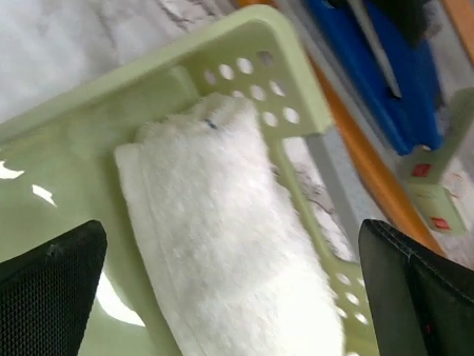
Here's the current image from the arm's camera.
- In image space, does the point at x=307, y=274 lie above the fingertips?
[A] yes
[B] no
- [B]
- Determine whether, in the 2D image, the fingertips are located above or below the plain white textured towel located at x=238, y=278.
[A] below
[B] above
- [B]
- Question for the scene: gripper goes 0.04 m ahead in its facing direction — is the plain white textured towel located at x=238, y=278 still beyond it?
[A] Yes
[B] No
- [B]
